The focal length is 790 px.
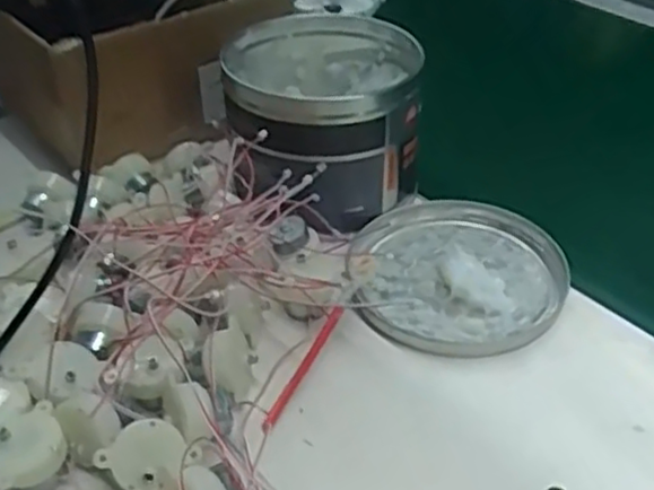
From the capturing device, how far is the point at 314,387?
412 millimetres

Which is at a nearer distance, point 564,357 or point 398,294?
point 564,357

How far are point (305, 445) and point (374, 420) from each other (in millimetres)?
36

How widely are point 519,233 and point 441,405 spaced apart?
15.6cm

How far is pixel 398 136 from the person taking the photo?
48.7 cm

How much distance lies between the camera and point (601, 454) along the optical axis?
374mm

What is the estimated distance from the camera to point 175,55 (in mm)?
549

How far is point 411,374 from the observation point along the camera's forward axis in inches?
16.46

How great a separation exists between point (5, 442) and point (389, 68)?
34.9cm

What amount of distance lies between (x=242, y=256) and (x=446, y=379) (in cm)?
12.8

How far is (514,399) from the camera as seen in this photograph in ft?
1.32

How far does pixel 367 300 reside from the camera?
0.45 m

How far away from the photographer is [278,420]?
15.62 inches

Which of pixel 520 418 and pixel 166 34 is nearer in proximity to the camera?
pixel 520 418

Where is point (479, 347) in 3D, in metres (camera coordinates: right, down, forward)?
(0.084, 0.056, 0.433)

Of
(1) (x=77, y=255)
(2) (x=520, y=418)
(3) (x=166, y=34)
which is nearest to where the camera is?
(2) (x=520, y=418)

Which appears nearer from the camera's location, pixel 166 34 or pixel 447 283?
pixel 447 283

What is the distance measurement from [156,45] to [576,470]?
374mm

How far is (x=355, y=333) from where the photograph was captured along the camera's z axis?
0.44m

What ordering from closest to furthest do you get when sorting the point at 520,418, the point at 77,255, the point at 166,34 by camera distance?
1. the point at 520,418
2. the point at 77,255
3. the point at 166,34

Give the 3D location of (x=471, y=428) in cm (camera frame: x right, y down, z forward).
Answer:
(7.1, 9.0, 38.8)

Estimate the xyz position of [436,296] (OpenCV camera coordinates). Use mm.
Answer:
(65, 30, 466)

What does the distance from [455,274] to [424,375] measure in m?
0.07
